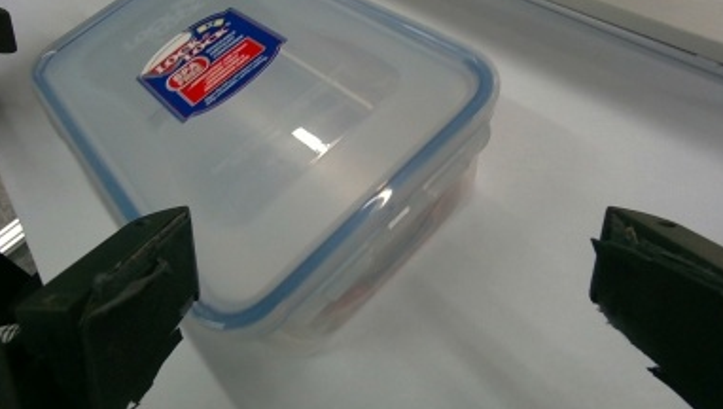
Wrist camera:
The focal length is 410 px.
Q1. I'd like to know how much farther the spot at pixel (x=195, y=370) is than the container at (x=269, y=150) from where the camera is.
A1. The distance from the camera to the spot at pixel (x=195, y=370) exceeds that to the container at (x=269, y=150) by 3.5 centimeters.

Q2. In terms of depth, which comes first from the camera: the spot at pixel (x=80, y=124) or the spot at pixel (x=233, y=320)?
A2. Depth-wise, of the spot at pixel (x=80, y=124) and the spot at pixel (x=233, y=320), the nearer is the spot at pixel (x=233, y=320).

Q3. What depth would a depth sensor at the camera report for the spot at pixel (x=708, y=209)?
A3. In this image, the depth of the spot at pixel (x=708, y=209) is roughly 16.6 centimeters.

